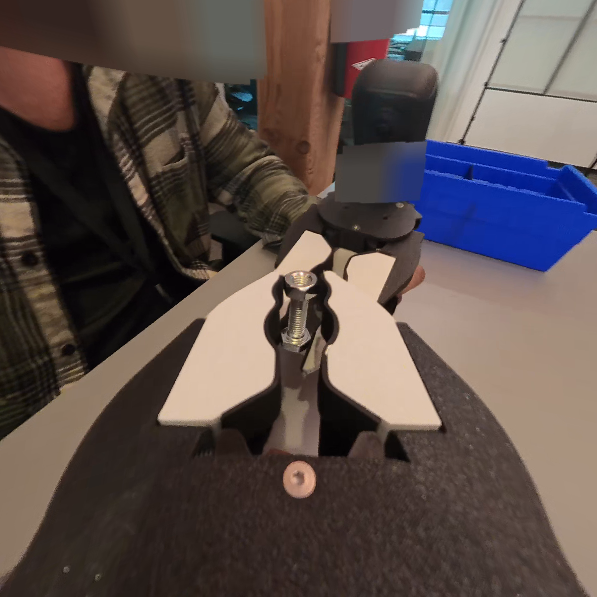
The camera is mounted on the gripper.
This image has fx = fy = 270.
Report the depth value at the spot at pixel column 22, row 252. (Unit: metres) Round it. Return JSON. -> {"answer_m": 0.23}
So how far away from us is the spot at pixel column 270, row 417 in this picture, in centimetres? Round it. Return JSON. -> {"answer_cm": 8}
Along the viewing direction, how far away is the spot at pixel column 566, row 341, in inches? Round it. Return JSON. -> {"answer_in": 12}
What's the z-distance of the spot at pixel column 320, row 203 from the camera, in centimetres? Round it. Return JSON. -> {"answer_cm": 21}
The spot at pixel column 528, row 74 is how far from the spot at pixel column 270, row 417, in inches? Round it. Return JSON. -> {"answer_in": 209}
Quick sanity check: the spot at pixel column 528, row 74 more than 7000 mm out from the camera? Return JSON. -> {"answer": false}
